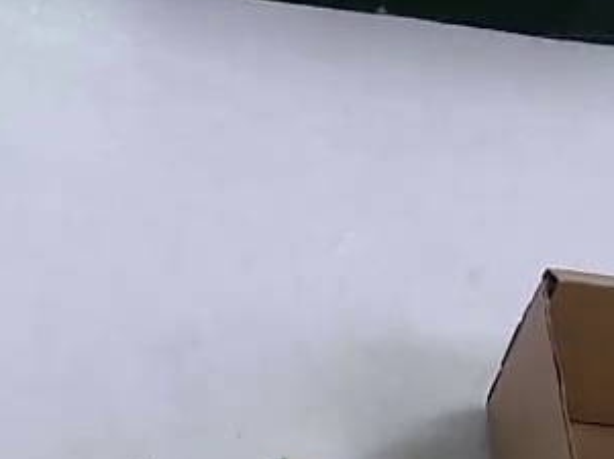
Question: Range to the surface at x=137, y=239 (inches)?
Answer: That's 11.9 inches.

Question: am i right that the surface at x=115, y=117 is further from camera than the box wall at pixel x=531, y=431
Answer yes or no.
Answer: yes

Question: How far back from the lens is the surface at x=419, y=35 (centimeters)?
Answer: 43.5 centimeters, roughly.

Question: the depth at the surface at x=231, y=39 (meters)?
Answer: The depth is 0.412 meters.

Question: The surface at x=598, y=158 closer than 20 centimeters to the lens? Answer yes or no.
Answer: no

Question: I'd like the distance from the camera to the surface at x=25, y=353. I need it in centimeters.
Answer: Roughly 25.8 centimeters.

